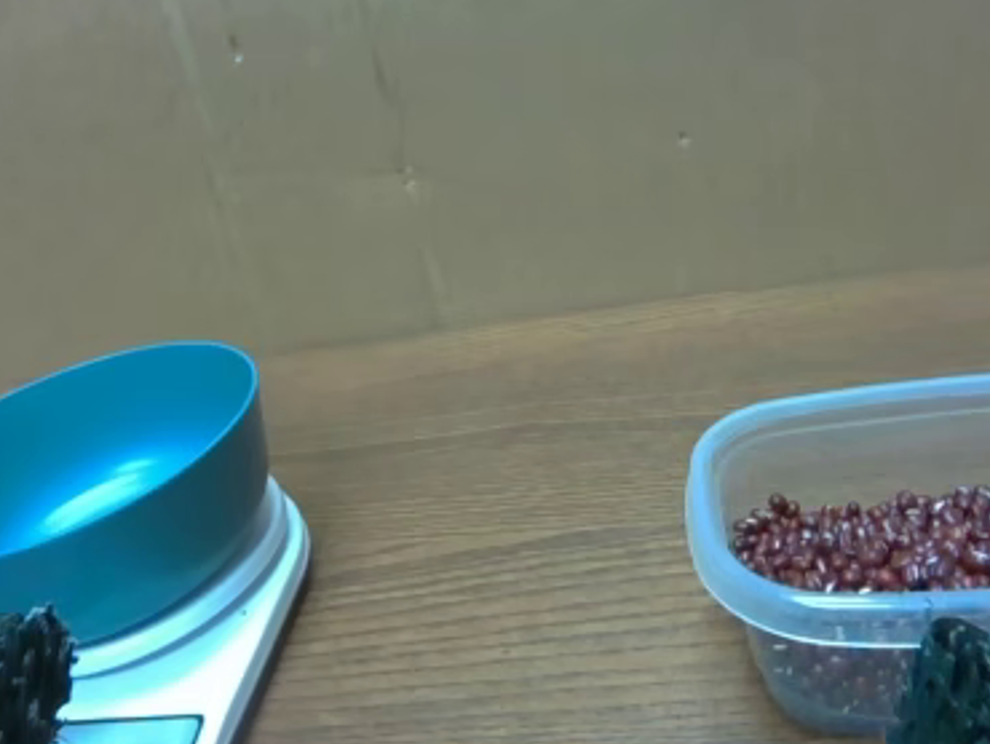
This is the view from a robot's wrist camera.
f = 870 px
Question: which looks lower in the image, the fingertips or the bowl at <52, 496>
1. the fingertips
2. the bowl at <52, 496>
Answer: 1

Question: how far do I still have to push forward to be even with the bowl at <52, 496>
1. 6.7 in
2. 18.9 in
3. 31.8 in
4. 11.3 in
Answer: 4

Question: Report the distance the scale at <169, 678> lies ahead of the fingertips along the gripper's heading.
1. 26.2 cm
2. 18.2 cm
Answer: 2

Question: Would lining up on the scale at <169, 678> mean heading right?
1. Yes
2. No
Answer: 2

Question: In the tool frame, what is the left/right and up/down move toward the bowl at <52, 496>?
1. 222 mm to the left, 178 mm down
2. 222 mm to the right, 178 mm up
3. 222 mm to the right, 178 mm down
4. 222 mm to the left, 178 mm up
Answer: 1

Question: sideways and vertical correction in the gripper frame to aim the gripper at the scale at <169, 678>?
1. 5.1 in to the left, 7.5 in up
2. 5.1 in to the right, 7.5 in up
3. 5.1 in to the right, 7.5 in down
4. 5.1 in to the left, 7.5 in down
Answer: 4

